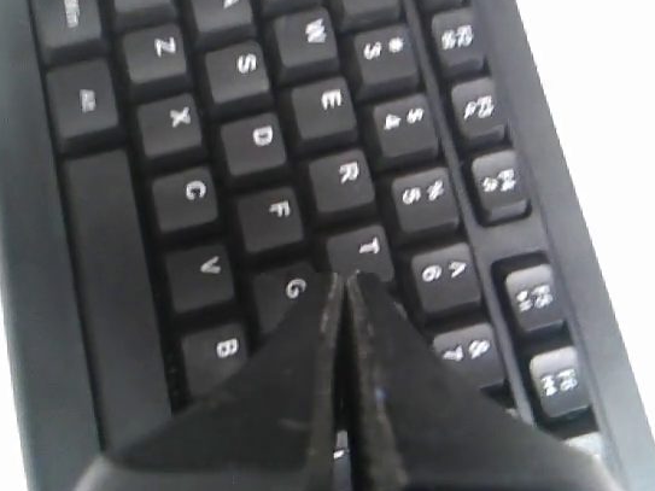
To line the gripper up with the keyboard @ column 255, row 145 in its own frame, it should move 0.8 inches left and 1.2 inches up.
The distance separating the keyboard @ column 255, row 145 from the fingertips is 2.1 inches.
